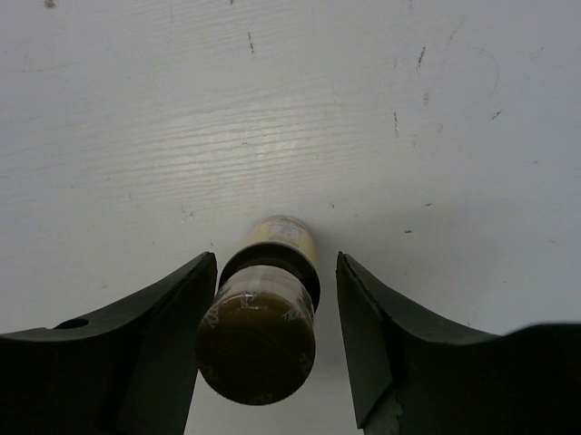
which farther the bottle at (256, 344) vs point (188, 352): Point (188, 352).
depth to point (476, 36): 0.220 m.
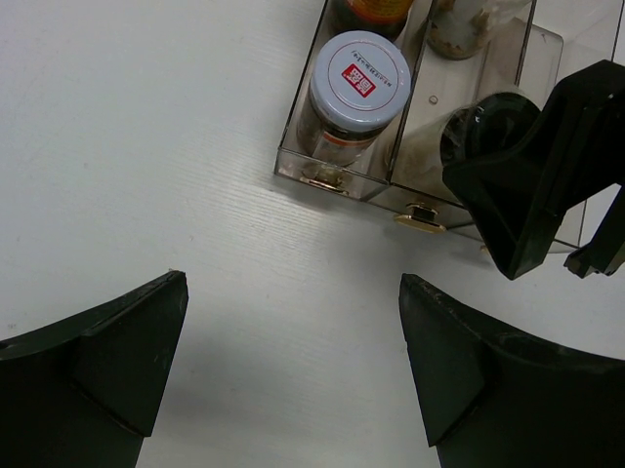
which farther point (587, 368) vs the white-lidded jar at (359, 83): The white-lidded jar at (359, 83).
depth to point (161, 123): 0.308 m.
